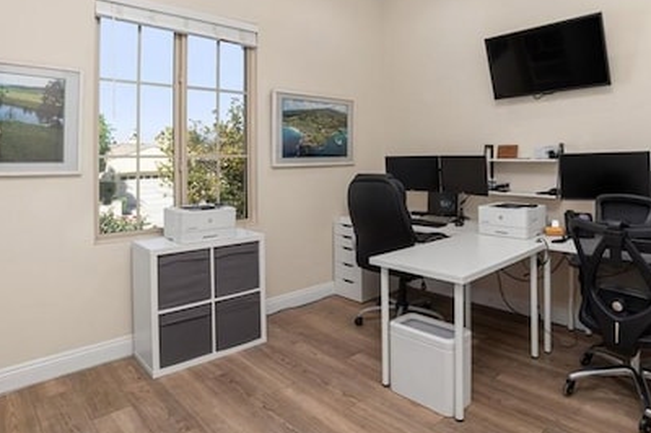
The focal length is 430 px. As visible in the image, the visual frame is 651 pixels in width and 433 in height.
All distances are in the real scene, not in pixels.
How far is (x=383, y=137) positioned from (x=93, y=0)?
2.87m

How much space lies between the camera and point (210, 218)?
303 cm

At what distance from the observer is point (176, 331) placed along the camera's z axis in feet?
9.55

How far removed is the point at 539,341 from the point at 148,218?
115 inches

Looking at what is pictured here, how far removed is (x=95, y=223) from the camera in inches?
116

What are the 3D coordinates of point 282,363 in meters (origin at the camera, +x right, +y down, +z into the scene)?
(-0.26, 0.94, 2.98)

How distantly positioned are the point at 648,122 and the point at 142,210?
360 cm

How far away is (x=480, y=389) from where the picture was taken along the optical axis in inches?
101

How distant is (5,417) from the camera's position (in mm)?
2518

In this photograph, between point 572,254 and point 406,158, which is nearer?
point 572,254

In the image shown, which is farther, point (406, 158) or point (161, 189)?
point (406, 158)

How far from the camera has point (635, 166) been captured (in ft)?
8.73

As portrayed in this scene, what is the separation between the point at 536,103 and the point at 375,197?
161cm

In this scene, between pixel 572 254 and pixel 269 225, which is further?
pixel 269 225

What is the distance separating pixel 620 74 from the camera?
2.86 m

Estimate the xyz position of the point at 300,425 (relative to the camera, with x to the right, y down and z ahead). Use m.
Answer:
(-0.11, 1.03, 2.33)

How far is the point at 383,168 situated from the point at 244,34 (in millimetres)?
2025

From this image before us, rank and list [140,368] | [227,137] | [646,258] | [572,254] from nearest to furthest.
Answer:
[646,258], [572,254], [140,368], [227,137]

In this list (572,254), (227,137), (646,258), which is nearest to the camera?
(646,258)

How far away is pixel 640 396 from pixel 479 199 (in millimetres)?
1937

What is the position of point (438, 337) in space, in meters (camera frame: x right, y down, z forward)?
(0.61, 0.63, 2.35)

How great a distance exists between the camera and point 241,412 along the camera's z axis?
97.2 inches

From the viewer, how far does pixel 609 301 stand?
7.26ft
